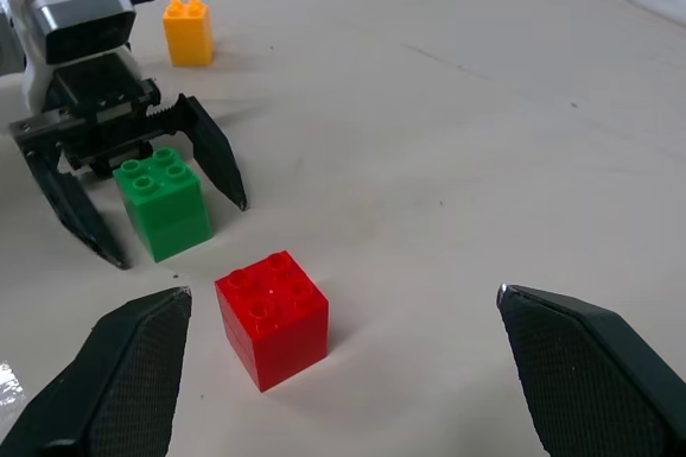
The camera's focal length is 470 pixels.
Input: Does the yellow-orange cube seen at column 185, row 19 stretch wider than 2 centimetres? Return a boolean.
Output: True
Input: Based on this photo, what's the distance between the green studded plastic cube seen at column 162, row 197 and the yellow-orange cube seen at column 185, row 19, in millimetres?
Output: 208
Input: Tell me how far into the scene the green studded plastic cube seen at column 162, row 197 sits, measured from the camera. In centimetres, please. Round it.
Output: 20
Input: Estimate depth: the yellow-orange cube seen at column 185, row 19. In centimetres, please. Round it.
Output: 35
